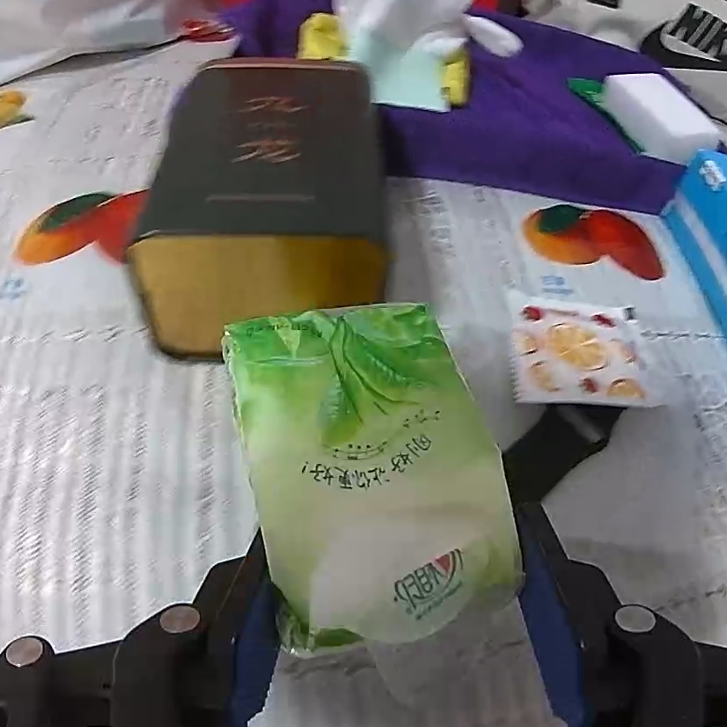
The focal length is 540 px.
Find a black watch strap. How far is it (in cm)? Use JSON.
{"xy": [556, 450], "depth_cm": 18.8}
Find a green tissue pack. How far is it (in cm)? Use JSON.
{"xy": [371, 463], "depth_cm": 10.2}
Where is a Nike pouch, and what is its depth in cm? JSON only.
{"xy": [679, 23], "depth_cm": 35.9}
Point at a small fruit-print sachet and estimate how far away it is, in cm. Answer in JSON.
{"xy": [583, 353], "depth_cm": 20.7}
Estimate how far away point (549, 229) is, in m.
0.262
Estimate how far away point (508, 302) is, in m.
0.227
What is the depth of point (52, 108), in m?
0.264
